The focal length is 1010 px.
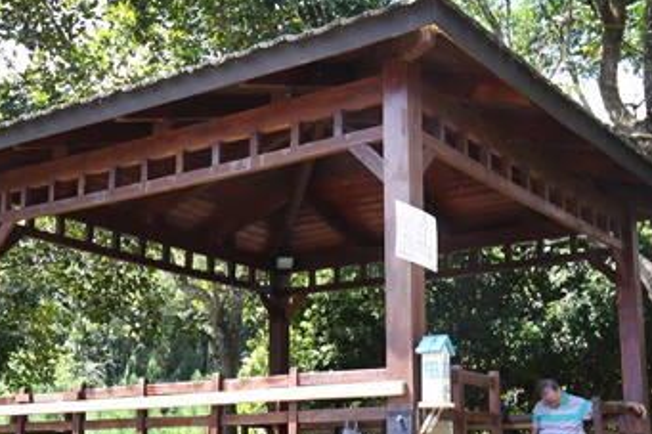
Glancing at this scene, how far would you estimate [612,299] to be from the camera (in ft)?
44.1

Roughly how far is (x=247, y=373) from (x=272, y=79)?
13721 mm

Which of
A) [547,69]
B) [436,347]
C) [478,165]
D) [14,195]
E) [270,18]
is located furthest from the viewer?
[547,69]

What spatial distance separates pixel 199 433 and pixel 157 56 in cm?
675

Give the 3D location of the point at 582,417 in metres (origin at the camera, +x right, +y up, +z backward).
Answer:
(2.10, -1.64, -8.40)

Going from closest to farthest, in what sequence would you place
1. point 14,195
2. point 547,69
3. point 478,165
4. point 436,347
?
point 436,347 → point 478,165 → point 14,195 → point 547,69

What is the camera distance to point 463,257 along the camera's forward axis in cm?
1454

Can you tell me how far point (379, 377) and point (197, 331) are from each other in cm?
952

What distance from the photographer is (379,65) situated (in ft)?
22.1

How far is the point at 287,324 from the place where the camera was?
1193 centimetres

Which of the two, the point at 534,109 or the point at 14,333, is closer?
the point at 534,109

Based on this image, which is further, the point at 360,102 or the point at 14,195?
the point at 14,195

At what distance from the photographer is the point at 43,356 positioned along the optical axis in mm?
15335

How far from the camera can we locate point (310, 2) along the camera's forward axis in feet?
45.5

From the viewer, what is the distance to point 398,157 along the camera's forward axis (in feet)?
20.1

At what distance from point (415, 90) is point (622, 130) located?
6.57 meters

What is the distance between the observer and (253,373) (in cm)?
1834

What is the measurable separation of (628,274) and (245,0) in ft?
21.9

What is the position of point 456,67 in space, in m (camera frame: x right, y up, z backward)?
(0.86, 0.99, -6.71)

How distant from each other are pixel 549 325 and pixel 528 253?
1.27 metres

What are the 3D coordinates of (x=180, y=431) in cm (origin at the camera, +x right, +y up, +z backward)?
(-251, -370, -1758)

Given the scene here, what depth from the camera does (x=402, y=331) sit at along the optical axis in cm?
591
